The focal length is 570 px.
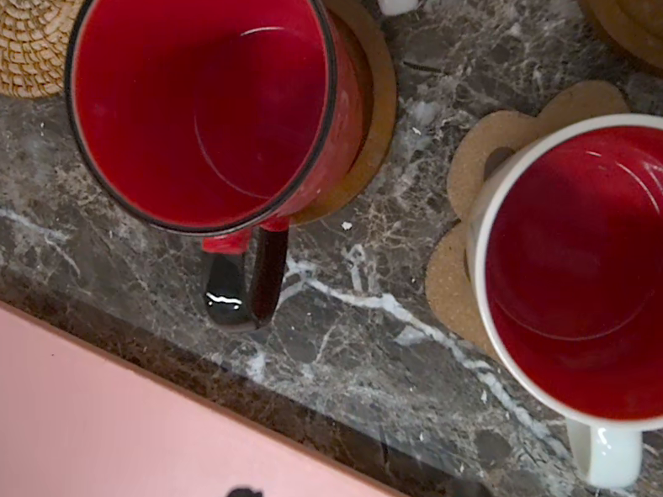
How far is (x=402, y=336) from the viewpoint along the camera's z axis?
26.3cm

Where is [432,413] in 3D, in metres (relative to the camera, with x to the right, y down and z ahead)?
(0.047, 0.069, 0.264)

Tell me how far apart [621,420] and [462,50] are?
0.505 feet

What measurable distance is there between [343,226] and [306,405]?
3.20 inches

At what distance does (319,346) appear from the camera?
0.27 metres

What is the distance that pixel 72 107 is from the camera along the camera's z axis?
0.594 ft

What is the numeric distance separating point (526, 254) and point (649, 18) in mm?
104

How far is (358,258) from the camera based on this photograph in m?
0.26

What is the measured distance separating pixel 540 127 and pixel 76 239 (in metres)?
0.23

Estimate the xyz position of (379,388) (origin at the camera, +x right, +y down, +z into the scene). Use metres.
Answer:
(0.023, 0.060, 0.268)

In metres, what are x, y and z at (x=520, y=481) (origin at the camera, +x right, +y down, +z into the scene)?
(0.085, 0.097, 0.259)

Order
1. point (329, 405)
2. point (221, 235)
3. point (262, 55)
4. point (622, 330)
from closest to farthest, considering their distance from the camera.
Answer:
1. point (221, 235)
2. point (622, 330)
3. point (262, 55)
4. point (329, 405)

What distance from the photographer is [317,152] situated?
0.17 meters

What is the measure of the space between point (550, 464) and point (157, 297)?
0.20 m

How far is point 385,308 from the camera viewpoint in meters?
0.26

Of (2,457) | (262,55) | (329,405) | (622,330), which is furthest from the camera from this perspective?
(2,457)

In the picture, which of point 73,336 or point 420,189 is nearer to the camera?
point 420,189

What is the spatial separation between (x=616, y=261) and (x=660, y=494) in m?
0.10

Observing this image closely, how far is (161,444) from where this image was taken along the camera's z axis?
0.947 ft

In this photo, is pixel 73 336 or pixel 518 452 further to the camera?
pixel 73 336

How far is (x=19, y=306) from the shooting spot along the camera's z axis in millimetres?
301

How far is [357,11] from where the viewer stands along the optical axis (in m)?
0.24

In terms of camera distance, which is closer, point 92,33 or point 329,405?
point 92,33
